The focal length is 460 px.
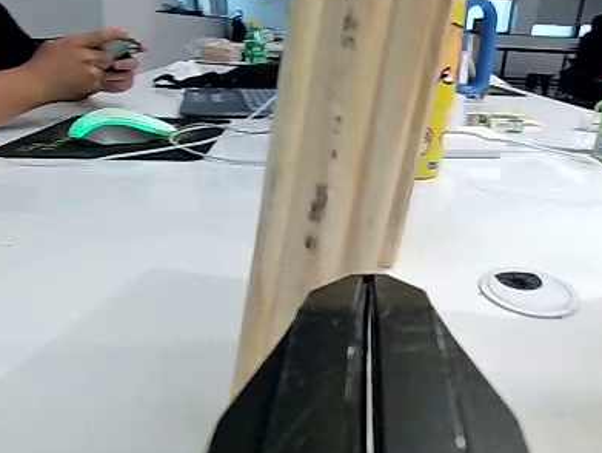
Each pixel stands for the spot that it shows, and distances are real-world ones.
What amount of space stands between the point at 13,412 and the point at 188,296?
9.9cm

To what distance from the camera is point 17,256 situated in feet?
1.061

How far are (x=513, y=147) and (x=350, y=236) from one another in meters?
0.635

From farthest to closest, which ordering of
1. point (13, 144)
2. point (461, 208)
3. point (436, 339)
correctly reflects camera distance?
point (13, 144)
point (461, 208)
point (436, 339)

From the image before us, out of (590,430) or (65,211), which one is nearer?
(590,430)

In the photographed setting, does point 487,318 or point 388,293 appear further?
point 487,318

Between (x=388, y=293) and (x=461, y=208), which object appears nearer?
(x=388, y=293)

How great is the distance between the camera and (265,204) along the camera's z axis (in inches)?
5.44

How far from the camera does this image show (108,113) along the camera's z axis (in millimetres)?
649

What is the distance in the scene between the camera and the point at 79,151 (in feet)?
1.945

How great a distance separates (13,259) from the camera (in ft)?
1.044

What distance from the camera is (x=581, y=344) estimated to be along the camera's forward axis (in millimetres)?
222

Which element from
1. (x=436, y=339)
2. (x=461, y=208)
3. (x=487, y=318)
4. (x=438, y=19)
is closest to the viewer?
(x=436, y=339)

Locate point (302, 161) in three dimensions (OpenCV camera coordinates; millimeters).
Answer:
(1, -18, 132)

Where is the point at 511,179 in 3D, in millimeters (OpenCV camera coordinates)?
(246, -55, 520)

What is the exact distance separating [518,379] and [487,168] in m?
0.419

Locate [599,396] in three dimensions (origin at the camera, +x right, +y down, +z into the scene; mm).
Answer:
(130, 74, 185)

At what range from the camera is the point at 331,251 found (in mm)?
134

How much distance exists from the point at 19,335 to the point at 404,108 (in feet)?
0.701

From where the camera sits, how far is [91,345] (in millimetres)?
229

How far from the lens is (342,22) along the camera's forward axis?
0.122 meters

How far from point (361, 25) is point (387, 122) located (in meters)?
0.025

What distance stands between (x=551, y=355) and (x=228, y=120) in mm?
700
